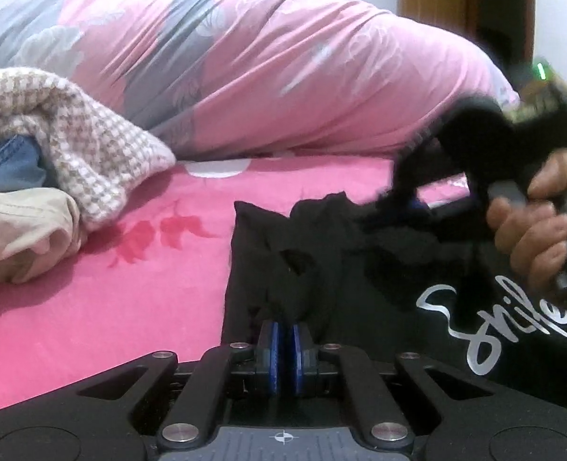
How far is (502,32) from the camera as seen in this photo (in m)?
1.739

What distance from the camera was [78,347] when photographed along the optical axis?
174 mm

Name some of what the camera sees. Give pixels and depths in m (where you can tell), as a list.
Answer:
- white lettering [496, 314]: 0.214 m
- black shirt [355, 277]
- pink bedsheet [71, 314]: 0.201 m
- quilt [213, 69]: 0.434 m

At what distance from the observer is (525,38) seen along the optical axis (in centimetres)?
152.8

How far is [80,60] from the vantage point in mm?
352

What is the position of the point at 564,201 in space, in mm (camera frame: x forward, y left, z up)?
(138, -143, 17)

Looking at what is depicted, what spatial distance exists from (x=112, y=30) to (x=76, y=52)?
0.053 meters

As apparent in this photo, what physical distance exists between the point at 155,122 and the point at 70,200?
25.1 cm

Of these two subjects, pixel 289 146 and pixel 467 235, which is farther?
pixel 289 146

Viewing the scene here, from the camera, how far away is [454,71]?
1.753 ft

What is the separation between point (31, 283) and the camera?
0.746 ft

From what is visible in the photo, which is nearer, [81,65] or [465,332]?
[465,332]

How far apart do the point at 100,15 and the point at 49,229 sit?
0.323 m

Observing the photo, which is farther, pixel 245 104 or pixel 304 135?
pixel 304 135

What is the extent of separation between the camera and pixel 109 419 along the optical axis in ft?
0.197

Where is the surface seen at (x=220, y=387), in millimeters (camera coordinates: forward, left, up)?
(80, 15, -38)

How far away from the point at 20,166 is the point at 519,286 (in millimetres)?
436

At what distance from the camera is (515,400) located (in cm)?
6.2
